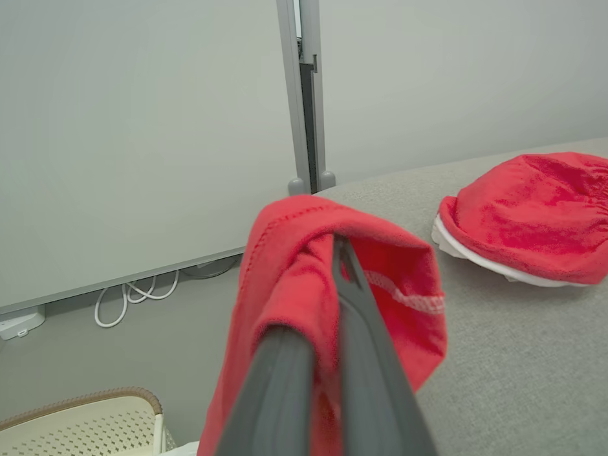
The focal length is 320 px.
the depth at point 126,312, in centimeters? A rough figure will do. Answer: 79 cm
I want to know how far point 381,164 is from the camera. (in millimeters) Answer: 794 mm
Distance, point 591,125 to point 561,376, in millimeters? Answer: 1088 mm
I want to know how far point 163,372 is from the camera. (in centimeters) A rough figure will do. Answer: 66 cm
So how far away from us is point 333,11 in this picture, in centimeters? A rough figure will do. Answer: 57 cm
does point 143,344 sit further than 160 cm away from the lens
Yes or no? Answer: no
